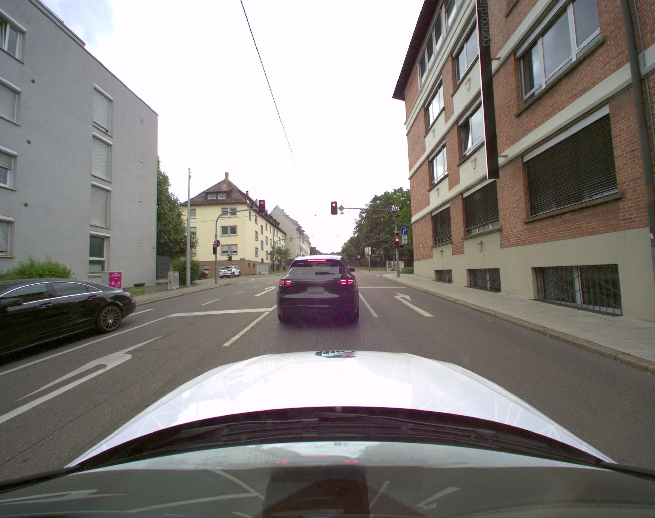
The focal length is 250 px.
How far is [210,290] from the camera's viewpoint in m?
15.3

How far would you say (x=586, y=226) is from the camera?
246 inches

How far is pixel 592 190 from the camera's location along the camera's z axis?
620 centimetres

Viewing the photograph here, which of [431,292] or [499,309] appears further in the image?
[431,292]

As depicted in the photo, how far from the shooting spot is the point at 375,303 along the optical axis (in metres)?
8.61

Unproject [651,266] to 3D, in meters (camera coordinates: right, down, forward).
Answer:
(6.33, 0.18, 4.85)

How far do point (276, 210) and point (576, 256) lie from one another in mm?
68109

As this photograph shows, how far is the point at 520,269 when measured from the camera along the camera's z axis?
8.43 m

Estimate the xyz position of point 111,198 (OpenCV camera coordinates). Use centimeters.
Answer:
(-1305, -344, 1449)

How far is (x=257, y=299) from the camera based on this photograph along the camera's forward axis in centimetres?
1008

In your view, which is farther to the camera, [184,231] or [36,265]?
[184,231]

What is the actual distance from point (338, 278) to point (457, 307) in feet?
15.0

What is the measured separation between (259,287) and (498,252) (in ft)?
42.0

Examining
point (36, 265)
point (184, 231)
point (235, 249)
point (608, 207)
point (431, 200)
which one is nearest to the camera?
point (608, 207)

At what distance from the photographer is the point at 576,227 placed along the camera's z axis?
6518 mm

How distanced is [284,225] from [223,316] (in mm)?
63904

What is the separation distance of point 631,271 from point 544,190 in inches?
129

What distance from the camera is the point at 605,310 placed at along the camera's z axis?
6038 millimetres

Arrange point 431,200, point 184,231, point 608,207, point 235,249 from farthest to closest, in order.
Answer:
point 235,249
point 184,231
point 431,200
point 608,207

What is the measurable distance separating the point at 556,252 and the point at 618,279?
5.52 ft

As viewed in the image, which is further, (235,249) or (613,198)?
(235,249)

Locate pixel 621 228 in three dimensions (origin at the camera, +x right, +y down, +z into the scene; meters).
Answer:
(6.49, -0.65, 5.49)

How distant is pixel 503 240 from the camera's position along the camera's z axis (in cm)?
931
